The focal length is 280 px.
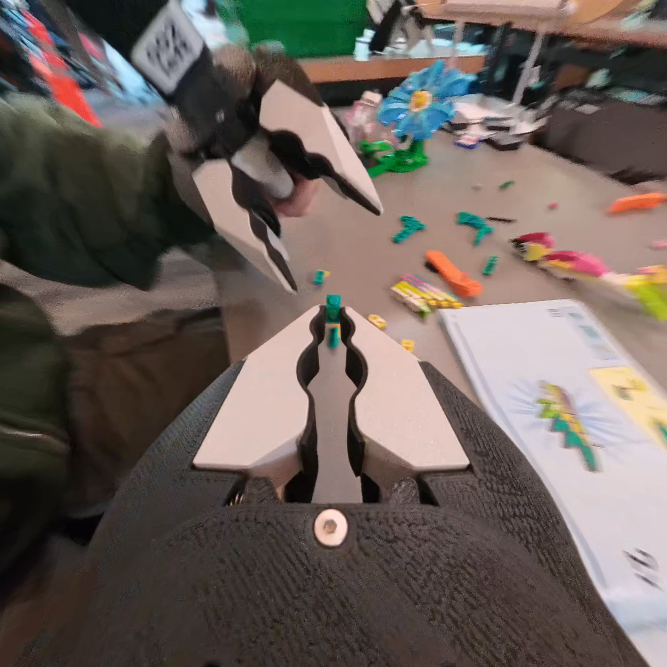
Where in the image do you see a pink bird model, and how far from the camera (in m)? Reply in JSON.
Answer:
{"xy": [563, 260], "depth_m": 0.269}

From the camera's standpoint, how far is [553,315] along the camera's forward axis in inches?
9.45

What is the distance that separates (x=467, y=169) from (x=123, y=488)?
54.5cm

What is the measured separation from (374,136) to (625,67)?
1.798m

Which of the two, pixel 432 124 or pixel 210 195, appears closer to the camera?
pixel 210 195

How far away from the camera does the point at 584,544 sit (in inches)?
5.18

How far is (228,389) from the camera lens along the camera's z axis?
85 mm

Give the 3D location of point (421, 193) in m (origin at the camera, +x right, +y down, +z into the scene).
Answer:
(0.123, -0.195, 0.389)

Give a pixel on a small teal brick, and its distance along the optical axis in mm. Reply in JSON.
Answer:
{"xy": [332, 306], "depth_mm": 149}

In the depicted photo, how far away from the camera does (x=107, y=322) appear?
3.757 feet

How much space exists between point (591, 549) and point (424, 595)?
15.0 cm

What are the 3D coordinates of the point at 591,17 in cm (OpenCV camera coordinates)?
(38.9, -47.6, 42.2)

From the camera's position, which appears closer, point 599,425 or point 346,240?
point 599,425

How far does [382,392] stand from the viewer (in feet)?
0.275

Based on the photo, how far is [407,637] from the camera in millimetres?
39

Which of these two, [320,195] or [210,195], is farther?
[320,195]

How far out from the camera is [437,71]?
0.391 metres

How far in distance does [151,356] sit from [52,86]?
3.044 metres

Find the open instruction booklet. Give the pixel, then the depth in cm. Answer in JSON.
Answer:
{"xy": [541, 397], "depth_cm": 19.1}

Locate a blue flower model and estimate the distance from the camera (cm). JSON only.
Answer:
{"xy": [418, 104], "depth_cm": 40.3}

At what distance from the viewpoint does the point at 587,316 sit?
239 millimetres
